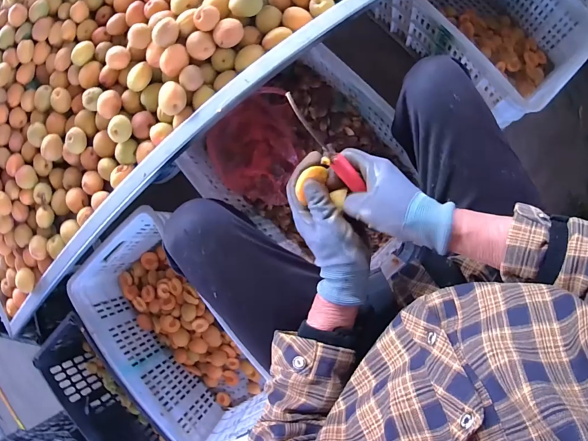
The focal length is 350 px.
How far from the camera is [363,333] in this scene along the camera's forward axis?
15.36 inches

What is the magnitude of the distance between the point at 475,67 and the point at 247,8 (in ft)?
1.558

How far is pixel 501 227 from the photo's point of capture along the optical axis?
28.5cm

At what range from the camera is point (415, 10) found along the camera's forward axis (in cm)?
60.0

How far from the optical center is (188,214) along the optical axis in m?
0.427

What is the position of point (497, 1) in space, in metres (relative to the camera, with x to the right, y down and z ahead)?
(0.552, -0.599, 0.688)

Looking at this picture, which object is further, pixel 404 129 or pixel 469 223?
pixel 404 129

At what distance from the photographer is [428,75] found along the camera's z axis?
1.209 feet

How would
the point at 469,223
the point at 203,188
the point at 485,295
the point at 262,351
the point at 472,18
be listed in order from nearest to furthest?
the point at 485,295 < the point at 469,223 < the point at 262,351 < the point at 203,188 < the point at 472,18

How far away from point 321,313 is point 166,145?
11.56 inches

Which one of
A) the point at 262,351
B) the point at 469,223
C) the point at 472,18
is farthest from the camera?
the point at 472,18

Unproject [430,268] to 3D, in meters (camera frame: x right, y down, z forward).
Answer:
(0.165, 0.062, 0.397)

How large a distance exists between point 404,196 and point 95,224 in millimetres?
444

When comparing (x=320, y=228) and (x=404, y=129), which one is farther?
(x=404, y=129)

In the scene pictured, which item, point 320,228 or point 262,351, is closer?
point 320,228

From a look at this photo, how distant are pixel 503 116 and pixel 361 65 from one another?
1.361 ft

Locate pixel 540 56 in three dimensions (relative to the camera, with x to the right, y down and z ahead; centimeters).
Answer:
(66.1, -43.0, 67.6)

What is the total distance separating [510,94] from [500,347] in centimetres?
52.2

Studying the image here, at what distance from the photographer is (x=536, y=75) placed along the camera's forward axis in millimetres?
671

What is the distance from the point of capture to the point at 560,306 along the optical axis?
20.9cm

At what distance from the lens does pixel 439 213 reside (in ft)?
0.997

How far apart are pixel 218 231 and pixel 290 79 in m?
0.472

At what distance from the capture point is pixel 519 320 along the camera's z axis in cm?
22.0
